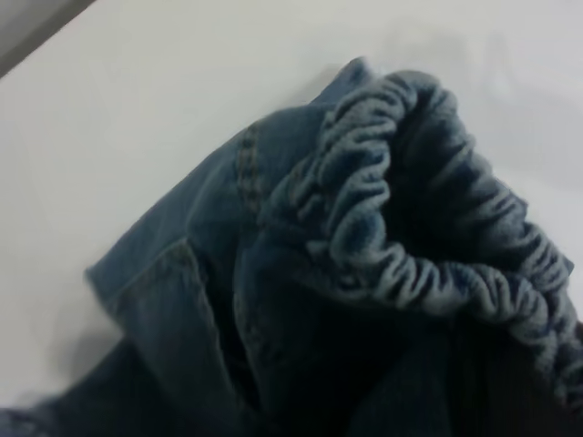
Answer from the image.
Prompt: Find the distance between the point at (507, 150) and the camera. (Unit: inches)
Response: 16.3 inches

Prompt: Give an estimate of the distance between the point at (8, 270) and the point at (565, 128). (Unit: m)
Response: 0.397 metres

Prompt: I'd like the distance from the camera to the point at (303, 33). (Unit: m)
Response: 0.410 metres

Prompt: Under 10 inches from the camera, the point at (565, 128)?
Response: no

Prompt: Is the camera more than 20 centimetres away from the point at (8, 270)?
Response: yes

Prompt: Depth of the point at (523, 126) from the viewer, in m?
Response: 0.425 metres

